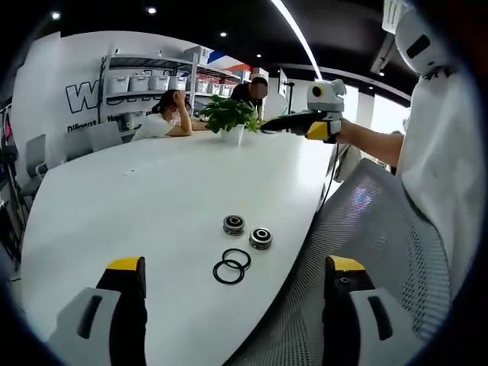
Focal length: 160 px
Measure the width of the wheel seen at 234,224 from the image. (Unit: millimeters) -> around 40 millimeters
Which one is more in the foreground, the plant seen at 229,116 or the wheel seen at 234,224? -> the wheel
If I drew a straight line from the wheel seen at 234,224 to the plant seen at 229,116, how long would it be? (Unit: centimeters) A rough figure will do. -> around 76 centimeters
